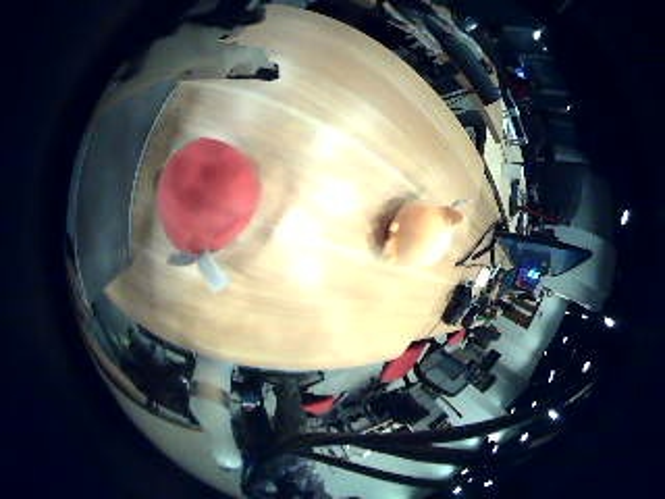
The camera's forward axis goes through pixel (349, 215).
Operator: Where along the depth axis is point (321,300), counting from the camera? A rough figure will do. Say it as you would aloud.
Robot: ten inches
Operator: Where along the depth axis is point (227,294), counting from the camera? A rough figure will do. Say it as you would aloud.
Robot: eight inches
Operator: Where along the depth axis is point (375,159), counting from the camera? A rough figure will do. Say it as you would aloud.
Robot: ten inches
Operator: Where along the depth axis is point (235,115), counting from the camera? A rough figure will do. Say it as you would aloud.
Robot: six inches
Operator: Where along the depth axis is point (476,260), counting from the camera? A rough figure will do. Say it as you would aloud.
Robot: twenty-four inches
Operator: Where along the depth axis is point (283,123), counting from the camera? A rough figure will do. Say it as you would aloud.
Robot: seven inches
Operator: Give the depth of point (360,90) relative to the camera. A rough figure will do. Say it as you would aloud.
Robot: eight inches
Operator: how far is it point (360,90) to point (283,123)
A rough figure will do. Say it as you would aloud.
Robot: six inches
